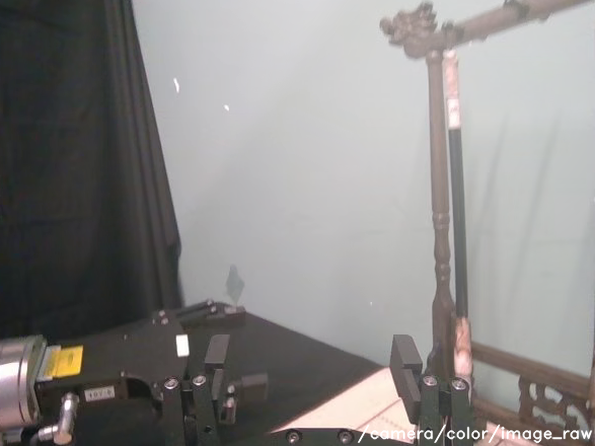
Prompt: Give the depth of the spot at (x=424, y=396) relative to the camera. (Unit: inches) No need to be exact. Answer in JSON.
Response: {"result_in": 5}

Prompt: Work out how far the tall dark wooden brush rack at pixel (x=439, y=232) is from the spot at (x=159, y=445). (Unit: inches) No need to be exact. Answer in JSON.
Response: {"result_in": 13}

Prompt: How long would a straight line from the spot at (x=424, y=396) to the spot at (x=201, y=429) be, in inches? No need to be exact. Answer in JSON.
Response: {"result_in": 3}

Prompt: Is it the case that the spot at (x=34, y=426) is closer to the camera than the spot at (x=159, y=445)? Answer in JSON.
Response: {"result": true}

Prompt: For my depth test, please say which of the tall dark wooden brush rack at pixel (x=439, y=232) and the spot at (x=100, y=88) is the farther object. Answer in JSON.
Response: {"result": "spot at (x=100, y=88)"}

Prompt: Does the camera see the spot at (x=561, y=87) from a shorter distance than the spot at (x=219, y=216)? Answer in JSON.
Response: {"result": true}

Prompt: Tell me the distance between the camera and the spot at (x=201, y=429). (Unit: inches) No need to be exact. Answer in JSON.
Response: {"result_in": 5}

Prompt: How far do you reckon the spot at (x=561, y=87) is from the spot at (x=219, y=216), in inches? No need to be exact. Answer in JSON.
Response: {"result_in": 23}

